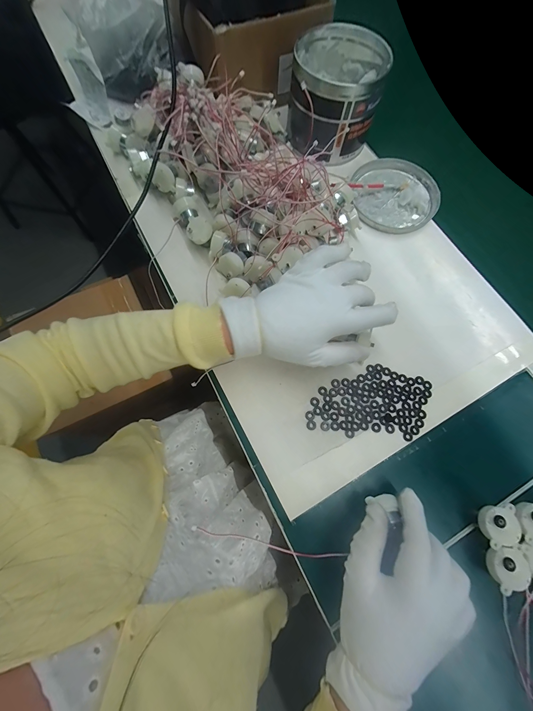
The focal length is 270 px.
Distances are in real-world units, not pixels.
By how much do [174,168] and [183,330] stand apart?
0.271m

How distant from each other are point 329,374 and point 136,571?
248 mm

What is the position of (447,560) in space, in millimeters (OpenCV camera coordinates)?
(153, 173, 231)

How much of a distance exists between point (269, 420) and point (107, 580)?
0.185 meters

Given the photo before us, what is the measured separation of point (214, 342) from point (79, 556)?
171 mm

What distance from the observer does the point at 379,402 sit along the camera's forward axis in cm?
31.7

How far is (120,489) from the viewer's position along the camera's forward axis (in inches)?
8.59

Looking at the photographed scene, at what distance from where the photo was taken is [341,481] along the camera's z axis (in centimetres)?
28.9

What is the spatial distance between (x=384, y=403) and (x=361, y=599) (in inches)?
7.19

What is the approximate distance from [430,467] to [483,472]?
58mm

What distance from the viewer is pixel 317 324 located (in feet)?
0.851

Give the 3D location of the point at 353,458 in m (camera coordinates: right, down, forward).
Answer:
(0.095, 0.112, 0.298)

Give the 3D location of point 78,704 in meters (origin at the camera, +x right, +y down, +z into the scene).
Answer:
(-0.088, 0.163, 0.128)

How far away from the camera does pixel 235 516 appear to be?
307mm

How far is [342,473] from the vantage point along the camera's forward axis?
0.956 feet

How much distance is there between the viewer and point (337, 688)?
21.6 cm

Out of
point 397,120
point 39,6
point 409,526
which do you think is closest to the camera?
point 409,526

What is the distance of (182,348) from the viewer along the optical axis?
256mm

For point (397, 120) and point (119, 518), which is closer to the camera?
point (119, 518)

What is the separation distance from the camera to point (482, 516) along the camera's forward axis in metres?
0.267

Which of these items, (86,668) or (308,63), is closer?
(86,668)

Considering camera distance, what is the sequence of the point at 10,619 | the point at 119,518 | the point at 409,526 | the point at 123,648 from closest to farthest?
the point at 10,619 → the point at 123,648 → the point at 119,518 → the point at 409,526
